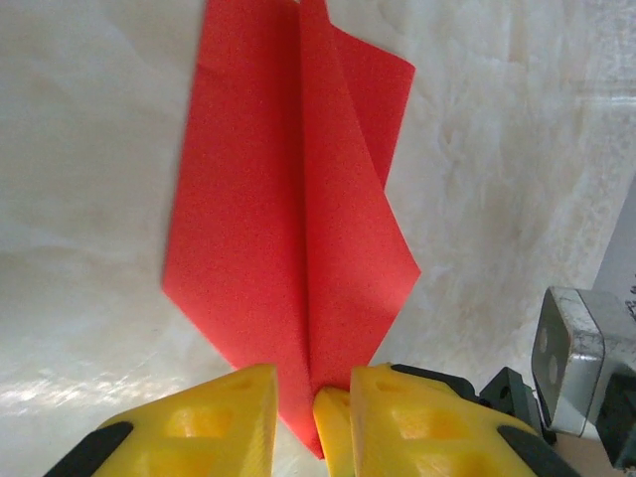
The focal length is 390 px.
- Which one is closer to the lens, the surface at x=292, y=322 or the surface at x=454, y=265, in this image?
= surface at x=292, y=322
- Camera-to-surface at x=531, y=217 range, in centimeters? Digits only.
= 32.9
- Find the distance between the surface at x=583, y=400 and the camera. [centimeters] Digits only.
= 12.5
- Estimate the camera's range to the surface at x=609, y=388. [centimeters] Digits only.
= 11.9
